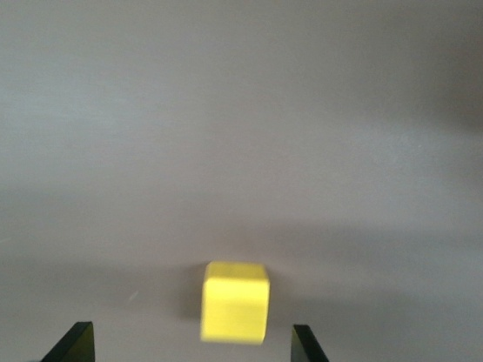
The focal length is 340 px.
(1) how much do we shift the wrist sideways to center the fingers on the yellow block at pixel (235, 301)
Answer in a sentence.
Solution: The lateral shift required before the jaws line up with the yellow block at pixel (235, 301) is 2.5 centimeters right.
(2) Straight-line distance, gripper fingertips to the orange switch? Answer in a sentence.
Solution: This photo doesn't show any orange switch.
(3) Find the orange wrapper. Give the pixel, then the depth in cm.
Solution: There isn't an orange wrapper in this view.
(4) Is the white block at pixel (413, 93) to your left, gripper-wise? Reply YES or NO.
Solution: I can't find the white block in this picture.
